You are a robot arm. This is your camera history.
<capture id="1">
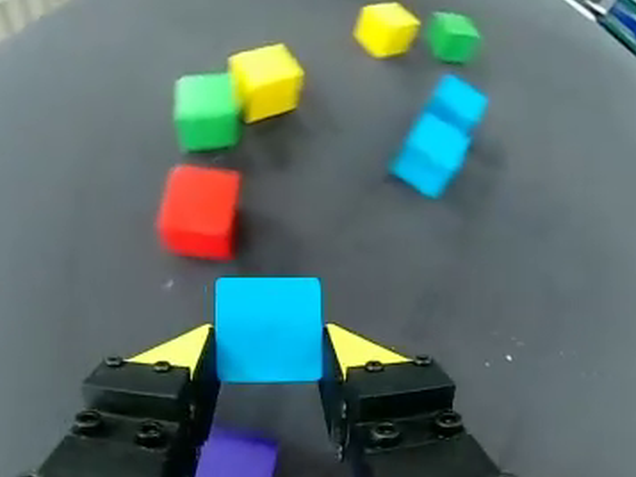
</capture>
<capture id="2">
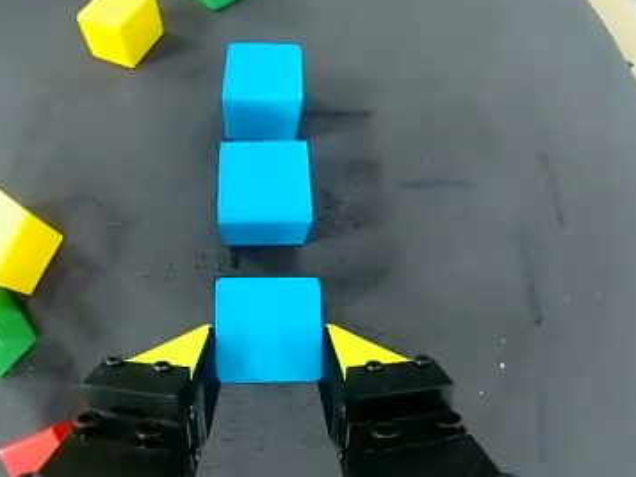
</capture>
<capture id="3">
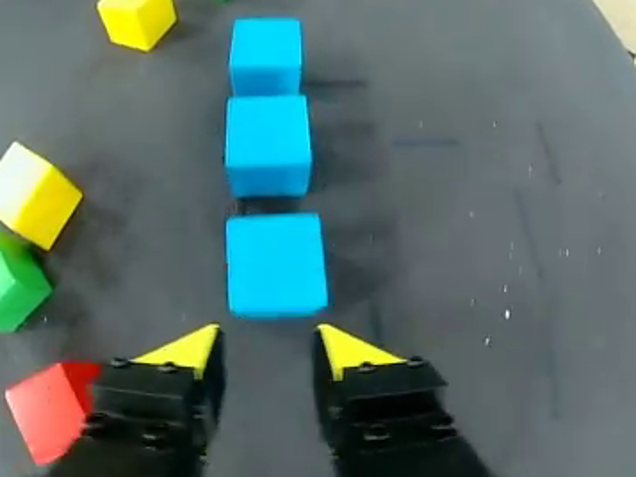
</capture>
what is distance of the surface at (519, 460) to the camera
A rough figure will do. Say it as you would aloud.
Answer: thirteen centimetres
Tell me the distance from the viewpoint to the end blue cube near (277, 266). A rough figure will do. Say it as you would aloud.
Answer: twelve centimetres
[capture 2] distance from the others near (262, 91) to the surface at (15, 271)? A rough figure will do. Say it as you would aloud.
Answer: twelve centimetres
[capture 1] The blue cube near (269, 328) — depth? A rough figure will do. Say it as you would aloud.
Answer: ten centimetres
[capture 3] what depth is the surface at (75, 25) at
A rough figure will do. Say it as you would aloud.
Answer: eighteen centimetres
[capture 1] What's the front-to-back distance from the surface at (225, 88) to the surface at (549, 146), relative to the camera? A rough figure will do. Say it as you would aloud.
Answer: seven centimetres
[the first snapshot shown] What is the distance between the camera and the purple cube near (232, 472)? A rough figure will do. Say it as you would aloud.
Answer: eleven centimetres
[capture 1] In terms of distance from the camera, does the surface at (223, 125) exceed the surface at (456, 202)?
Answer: no
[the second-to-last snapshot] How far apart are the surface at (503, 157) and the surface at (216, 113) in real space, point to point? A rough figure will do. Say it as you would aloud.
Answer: fourteen centimetres
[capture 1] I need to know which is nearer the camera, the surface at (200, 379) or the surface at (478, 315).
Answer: the surface at (200, 379)
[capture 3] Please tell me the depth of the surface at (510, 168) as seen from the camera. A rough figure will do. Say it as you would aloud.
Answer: seventeen centimetres
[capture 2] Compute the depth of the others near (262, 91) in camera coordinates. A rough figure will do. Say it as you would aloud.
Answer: thirteen centimetres
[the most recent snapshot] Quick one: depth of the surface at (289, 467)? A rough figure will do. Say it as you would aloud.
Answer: twelve centimetres
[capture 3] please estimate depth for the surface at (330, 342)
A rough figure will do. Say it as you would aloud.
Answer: ten centimetres
